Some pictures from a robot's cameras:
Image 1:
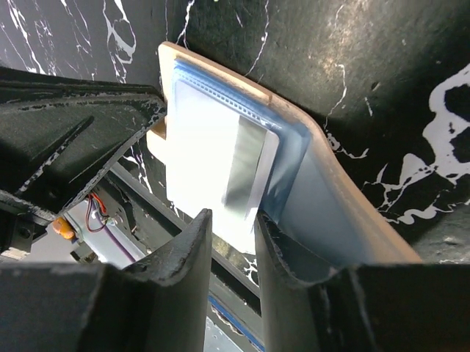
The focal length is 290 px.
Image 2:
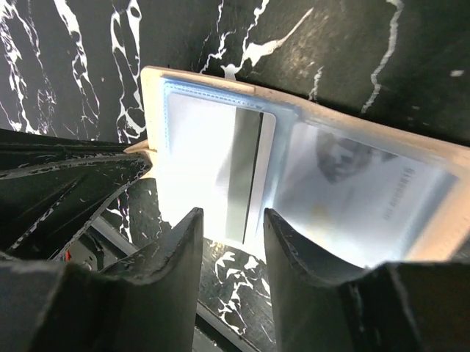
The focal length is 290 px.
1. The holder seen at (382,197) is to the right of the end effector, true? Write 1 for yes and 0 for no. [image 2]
1
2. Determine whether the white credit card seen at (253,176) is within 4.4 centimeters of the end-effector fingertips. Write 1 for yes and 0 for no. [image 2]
1
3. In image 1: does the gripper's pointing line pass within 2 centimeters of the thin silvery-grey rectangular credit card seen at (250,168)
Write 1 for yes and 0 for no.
0
